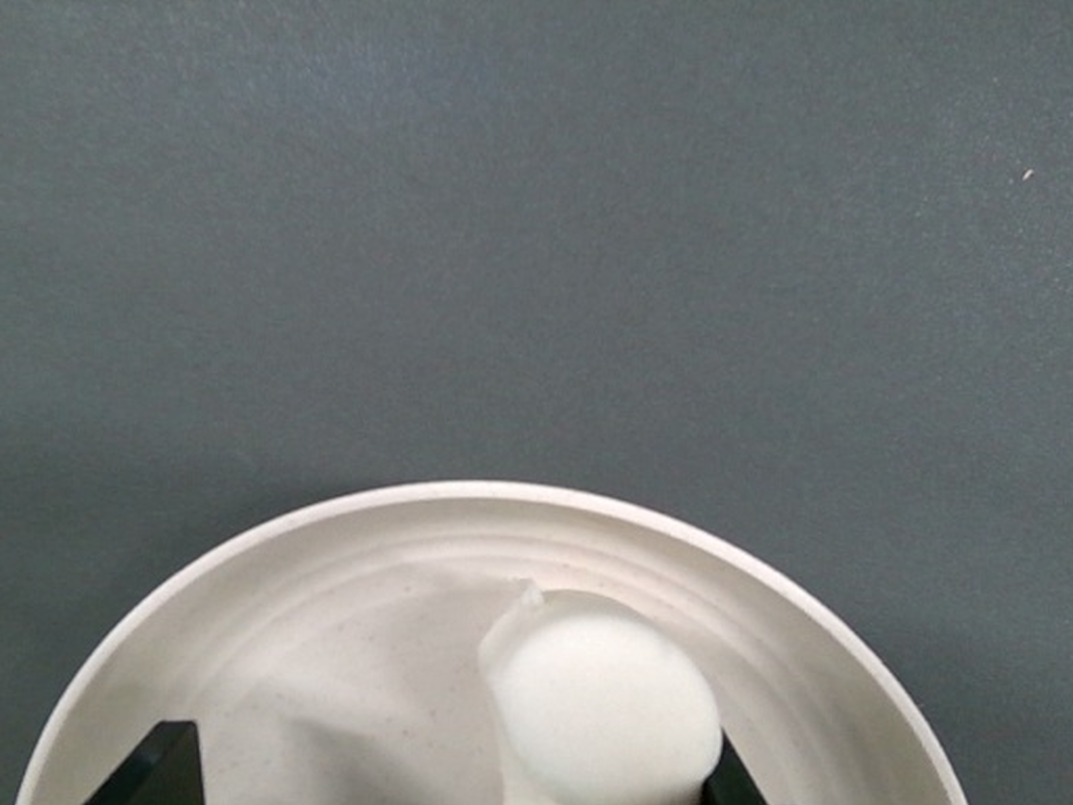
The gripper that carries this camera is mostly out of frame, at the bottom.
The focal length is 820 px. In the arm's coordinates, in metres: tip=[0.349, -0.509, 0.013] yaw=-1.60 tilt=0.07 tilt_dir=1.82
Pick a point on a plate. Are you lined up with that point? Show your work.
Plate: pixel (315, 642)
Going straight down, the gripper lands at: (451, 735)
Error right in the picture ~ -0.030 m
Error up in the picture ~ 0.021 m
Picture right, in the arm's axes = (cos(yaw), sin(yaw)) = (cos(-1.60), sin(-1.60)) = (-0.029, -1.000)
Picture up, in the arm's axes = (-sin(yaw), cos(yaw)) = (1.000, -0.029)
Move = error right * picture right + error up * picture up = -0.030 * (-0.029, -1.000) + 0.021 * (1.000, -0.029) = (0.022, 0.029) m
Target = tip + move = (0.349, -0.509) + (0.022, 0.029) = (0.371, -0.480) m
Length of the move = sqrt(0.022**2 + 0.029**2) = 0.036 m
Lined up (within 0.02 m)? 0.036 >= 0.02, so no
